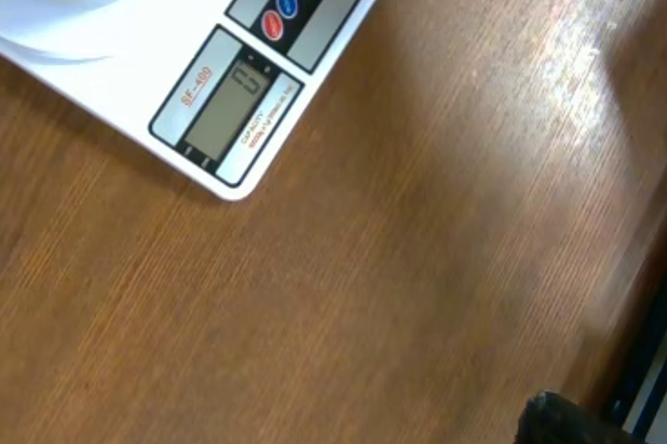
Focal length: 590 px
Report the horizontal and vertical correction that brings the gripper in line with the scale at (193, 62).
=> left by 3.0 centimeters, up by 0.8 centimeters
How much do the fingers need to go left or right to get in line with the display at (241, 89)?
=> left by 0.5 centimeters
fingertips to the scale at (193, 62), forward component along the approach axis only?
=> 23.5 centimeters
